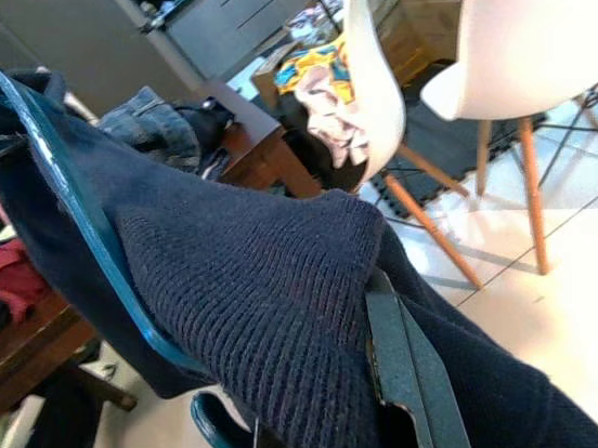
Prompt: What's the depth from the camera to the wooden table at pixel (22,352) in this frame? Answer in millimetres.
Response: roughly 717 millimetres

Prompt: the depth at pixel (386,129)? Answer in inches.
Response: roughly 34.9 inches

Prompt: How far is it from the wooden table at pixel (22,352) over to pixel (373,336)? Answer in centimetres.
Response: roughly 81.3 centimetres

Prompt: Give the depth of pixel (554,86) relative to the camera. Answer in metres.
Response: roughly 0.759 metres

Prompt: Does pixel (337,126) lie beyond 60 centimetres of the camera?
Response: yes

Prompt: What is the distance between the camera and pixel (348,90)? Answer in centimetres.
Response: roughly 86.1 centimetres

